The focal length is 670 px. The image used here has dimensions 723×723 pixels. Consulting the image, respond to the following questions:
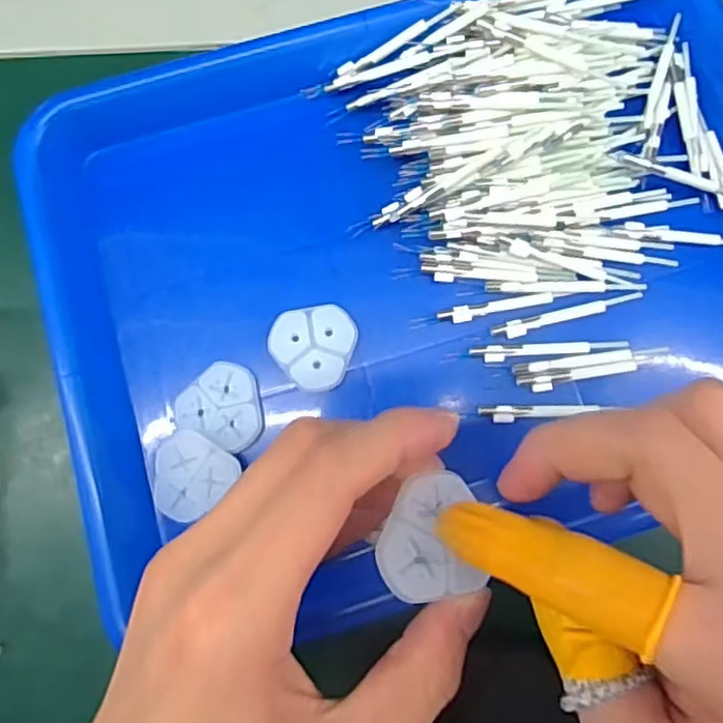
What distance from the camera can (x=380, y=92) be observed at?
29.0 centimetres

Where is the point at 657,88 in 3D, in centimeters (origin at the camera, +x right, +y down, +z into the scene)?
(14.0, -13.0, 30.1)

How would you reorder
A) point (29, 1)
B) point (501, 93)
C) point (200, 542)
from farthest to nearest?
point (29, 1) → point (501, 93) → point (200, 542)

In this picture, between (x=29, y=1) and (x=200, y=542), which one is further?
(x=29, y=1)

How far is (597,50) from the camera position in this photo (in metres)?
0.285

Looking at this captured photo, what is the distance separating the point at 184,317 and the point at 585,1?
24.0cm

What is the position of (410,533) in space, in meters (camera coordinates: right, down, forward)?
(0.015, 0.050, 0.204)

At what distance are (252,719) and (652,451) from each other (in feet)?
0.384

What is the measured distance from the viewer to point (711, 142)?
0.304 m

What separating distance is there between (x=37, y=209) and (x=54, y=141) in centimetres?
3.2

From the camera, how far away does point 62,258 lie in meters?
0.282

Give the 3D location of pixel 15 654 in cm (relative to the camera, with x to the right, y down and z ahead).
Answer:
(-14.3, 11.9, 29.2)

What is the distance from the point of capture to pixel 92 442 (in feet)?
0.900

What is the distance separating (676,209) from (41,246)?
0.930ft

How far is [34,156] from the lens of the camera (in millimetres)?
280

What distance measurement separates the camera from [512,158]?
0.893 feet

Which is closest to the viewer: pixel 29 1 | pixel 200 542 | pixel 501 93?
pixel 200 542

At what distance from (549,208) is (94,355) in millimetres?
207

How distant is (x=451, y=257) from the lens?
11.65 inches

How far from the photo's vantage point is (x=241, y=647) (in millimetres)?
166

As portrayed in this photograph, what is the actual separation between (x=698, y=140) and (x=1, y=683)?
385mm

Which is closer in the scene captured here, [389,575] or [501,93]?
[389,575]
